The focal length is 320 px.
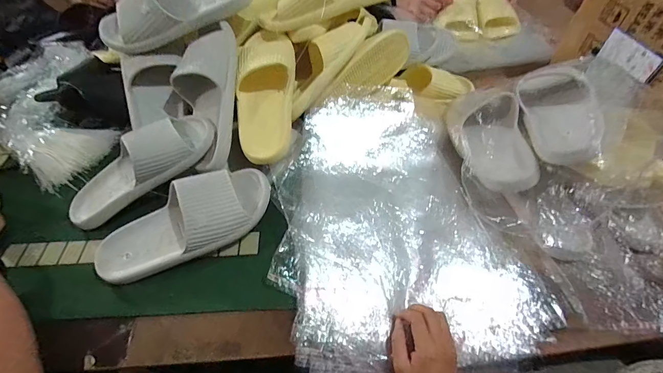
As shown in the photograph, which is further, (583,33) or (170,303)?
(583,33)

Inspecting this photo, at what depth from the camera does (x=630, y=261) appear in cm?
47.7

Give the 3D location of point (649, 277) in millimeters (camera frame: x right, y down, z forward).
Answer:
(458, 131, 466)

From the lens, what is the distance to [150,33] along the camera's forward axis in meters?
0.54

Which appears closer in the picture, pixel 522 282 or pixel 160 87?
pixel 522 282

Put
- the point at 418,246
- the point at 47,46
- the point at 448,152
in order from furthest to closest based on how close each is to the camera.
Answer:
the point at 47,46, the point at 448,152, the point at 418,246

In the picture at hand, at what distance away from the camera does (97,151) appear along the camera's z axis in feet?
2.01

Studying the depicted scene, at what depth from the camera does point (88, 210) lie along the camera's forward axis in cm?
51.4

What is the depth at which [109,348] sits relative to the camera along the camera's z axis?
0.42 metres

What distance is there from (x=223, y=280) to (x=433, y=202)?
0.35 meters

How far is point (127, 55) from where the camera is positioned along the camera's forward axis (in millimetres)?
564

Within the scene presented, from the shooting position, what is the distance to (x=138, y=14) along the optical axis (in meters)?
0.52

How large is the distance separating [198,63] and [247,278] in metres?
0.36

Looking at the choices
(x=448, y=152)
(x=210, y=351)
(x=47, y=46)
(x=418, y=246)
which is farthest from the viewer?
(x=47, y=46)

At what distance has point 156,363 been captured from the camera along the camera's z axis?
41.0cm

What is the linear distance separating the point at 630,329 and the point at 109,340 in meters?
0.70

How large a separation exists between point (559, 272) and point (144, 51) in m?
0.74

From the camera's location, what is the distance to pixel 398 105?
0.61m

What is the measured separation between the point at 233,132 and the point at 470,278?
1.424 feet

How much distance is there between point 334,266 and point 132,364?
28.2 cm

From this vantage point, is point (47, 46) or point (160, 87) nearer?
point (160, 87)

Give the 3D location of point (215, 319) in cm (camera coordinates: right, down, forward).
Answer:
(-15.9, 18.1, 44.2)

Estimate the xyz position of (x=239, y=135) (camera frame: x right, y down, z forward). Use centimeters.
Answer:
(-15.4, -8.6, 54.0)
